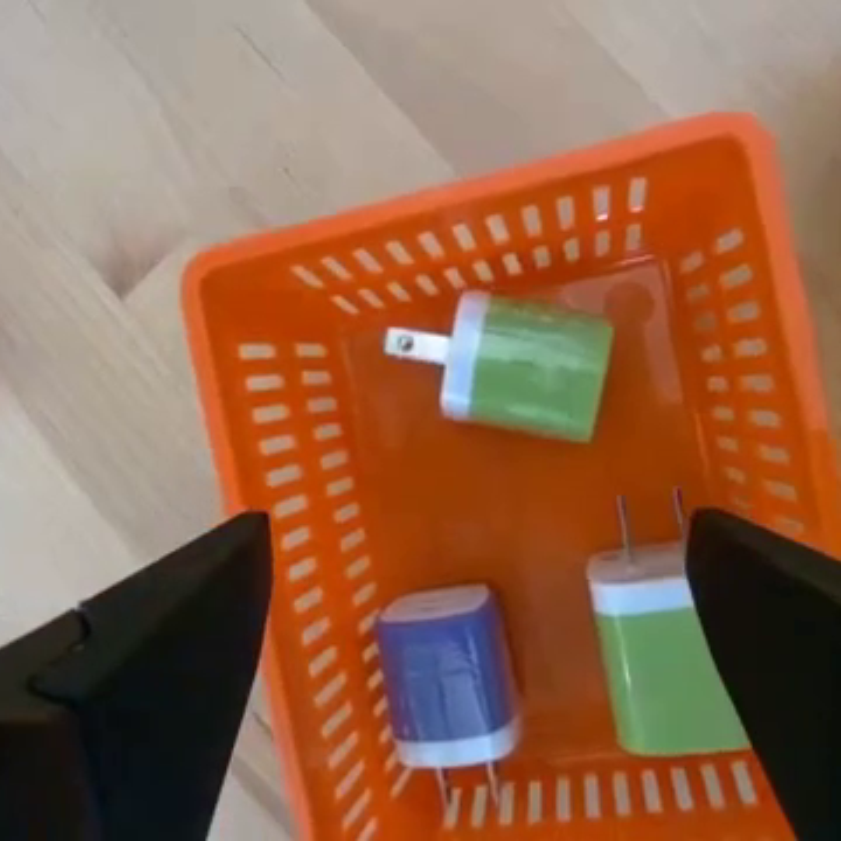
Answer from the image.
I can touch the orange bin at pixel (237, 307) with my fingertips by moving 49 mm left, 21 mm up and 63 mm forward.
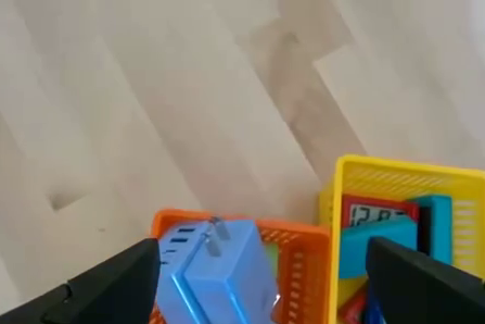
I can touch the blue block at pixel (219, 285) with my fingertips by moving 18 mm left, 48 mm down and 52 mm forward.
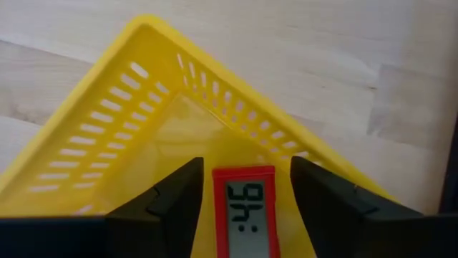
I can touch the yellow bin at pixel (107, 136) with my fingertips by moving 76 mm left, 7 mm up and 21 mm forward.
